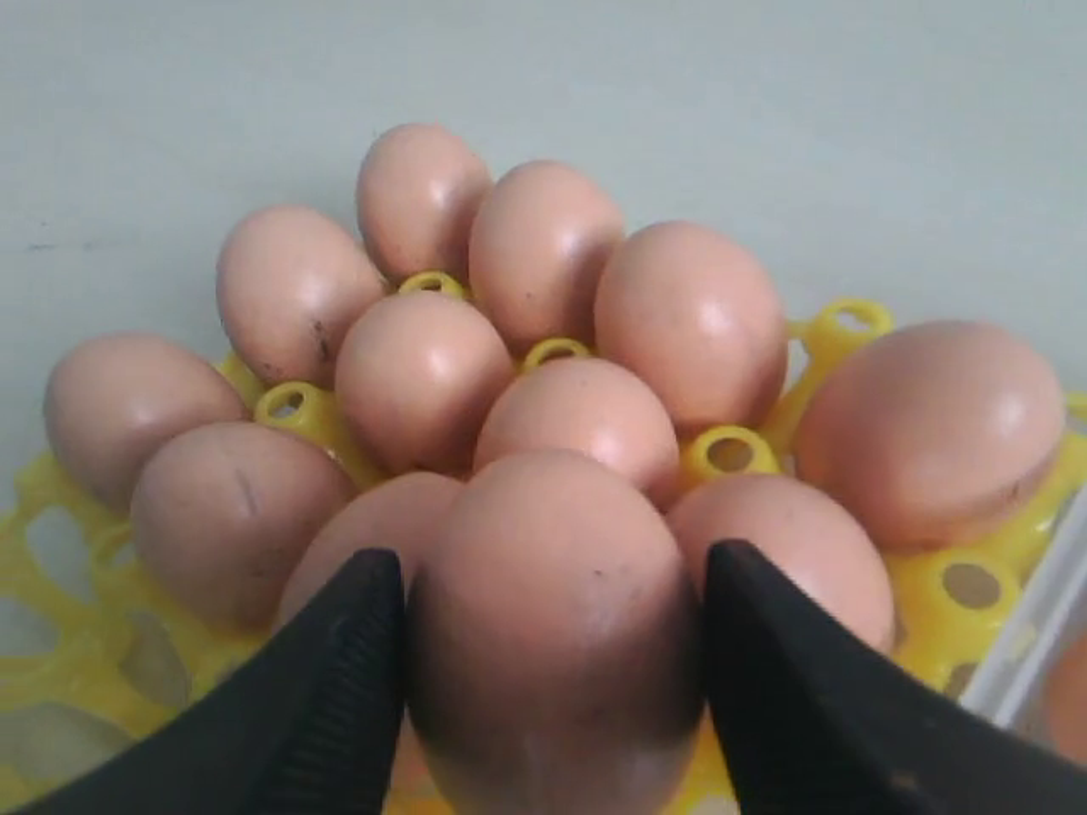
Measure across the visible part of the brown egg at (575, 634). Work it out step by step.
Actual span ≈ 3.8 cm
Endpoints: (408, 634), (697, 634)
Apparent span = 697 - 408 = 289 px
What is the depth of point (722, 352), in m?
0.173
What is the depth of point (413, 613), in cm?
11.3
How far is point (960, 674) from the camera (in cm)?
13.7
